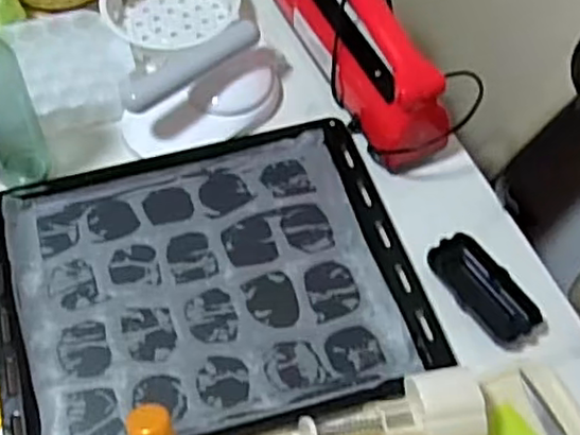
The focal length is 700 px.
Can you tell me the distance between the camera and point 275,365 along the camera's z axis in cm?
63.6

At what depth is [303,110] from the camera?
31.98 inches

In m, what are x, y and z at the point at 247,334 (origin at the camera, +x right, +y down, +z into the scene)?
(-0.041, 0.109, 0.651)

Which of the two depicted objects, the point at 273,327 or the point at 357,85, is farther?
the point at 357,85

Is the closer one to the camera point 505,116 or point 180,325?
point 180,325

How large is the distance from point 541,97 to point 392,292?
0.320m

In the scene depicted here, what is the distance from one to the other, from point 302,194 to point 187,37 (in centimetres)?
25.9

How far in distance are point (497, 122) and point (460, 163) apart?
15.3 centimetres

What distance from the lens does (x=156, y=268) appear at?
26.65 inches

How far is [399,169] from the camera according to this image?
2.489 ft

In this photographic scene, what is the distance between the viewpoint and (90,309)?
65.0 cm

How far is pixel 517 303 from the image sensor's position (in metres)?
0.670

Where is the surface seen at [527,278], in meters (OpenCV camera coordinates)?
(0.220, 0.057, 0.689)

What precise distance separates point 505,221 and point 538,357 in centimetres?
13.7

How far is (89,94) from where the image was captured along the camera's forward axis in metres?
0.756

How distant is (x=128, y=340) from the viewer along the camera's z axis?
2.088ft

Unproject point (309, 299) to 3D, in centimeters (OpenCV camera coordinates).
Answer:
(1.6, 7.8, 67.2)

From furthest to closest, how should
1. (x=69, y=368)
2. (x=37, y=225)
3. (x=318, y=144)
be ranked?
(x=318, y=144) > (x=37, y=225) > (x=69, y=368)

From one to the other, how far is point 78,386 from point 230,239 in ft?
0.672

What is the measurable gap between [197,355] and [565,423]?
32.6cm

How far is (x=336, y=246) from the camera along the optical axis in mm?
701

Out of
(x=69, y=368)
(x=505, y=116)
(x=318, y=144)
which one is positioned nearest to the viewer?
(x=69, y=368)

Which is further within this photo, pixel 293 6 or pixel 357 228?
pixel 293 6
